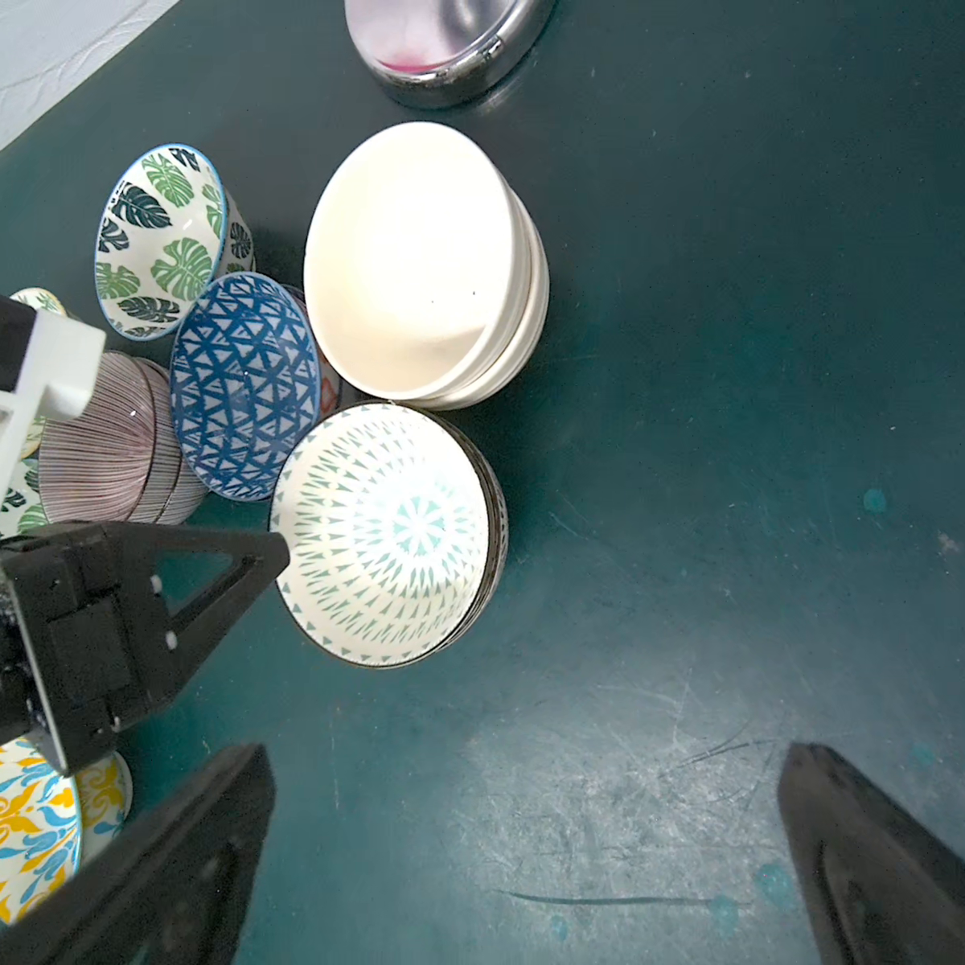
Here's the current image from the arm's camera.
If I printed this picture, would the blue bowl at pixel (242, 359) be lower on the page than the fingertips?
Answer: no
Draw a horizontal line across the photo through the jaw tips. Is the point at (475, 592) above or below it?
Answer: above
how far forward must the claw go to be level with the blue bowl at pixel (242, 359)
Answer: 0.274 meters
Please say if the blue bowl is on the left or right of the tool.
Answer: left
